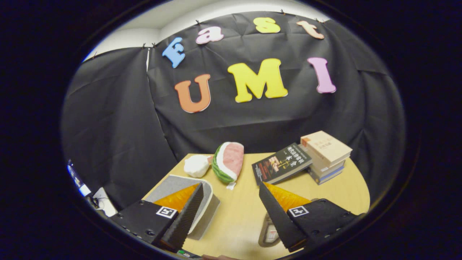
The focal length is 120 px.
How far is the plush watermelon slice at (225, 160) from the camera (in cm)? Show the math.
True span ≈ 14.6 cm
Opposite edges: (213, 156), (241, 166)
Span in pixels = √((241 − 213)² + (166 − 156)²) = 30 px
Depth = focal length × true span / span in pixels = 120 × 14.6 / 30 = 58.4 cm
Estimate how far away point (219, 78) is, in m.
0.74
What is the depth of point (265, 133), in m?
0.80
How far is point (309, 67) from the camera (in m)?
0.55
